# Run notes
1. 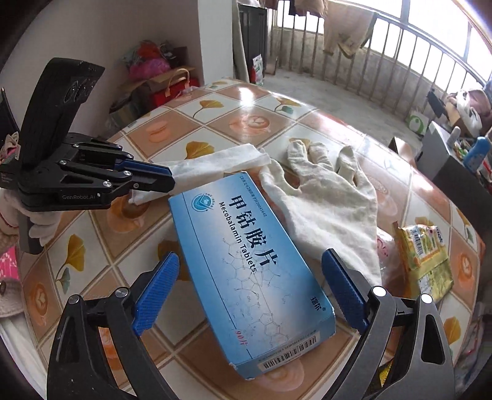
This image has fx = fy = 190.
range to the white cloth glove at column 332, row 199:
17 cm
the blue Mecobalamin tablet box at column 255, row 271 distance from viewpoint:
10 cm
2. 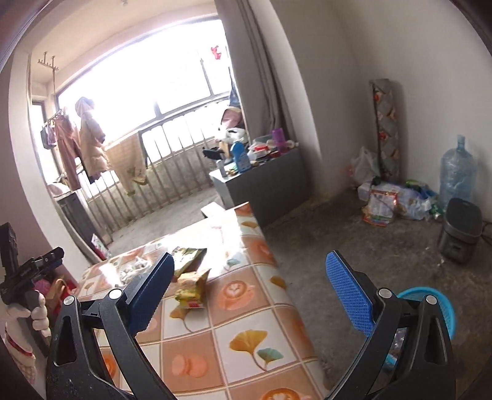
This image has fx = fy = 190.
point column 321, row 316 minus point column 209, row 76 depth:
-146 cm
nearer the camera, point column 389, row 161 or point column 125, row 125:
Point column 389, row 161
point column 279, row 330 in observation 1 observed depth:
8 cm
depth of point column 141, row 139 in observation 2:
190 cm
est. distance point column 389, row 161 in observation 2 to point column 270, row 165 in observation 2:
85 cm
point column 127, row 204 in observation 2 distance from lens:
213 cm
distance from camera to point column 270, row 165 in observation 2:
112 cm
